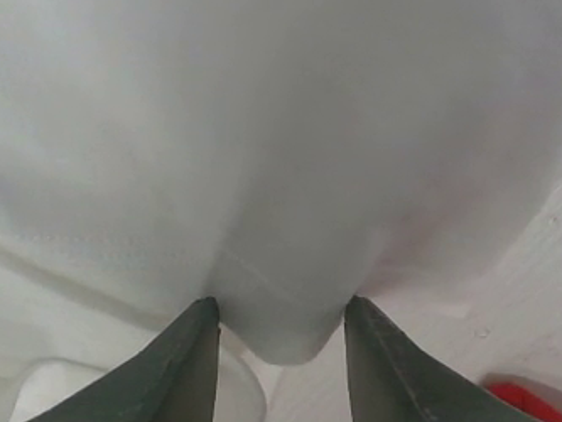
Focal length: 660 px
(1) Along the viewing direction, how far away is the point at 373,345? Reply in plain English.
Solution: In camera coordinates, the point at 373,345 has a depth of 0.112 m.
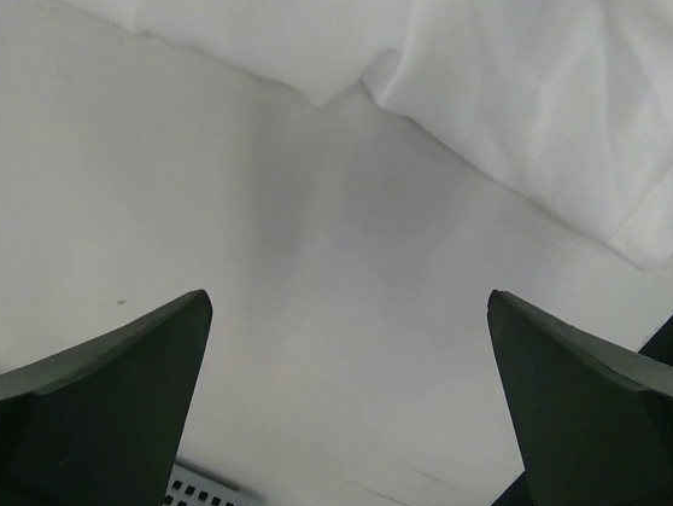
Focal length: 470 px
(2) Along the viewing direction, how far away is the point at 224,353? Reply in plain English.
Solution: In camera coordinates, the point at 224,353 has a depth of 0.298 m.
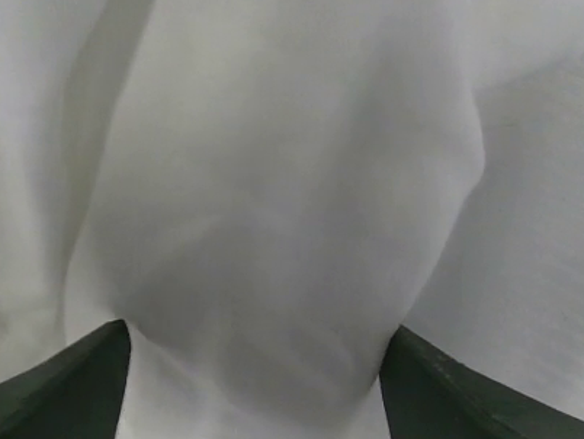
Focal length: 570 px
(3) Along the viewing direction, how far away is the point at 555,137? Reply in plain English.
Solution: In camera coordinates, the point at 555,137 has a depth of 0.117 m.
